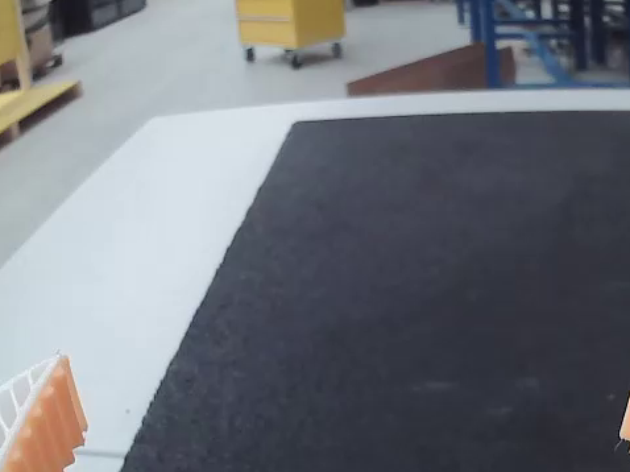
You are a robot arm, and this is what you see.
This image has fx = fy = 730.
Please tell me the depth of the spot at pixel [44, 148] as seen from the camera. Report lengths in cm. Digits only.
361.2

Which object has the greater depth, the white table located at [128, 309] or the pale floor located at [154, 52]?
pale floor

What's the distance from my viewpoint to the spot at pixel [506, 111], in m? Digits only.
0.930

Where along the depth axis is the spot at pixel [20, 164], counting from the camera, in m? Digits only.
3.431

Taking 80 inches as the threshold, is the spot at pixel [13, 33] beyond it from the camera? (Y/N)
Y.

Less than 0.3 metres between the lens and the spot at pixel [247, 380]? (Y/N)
N.

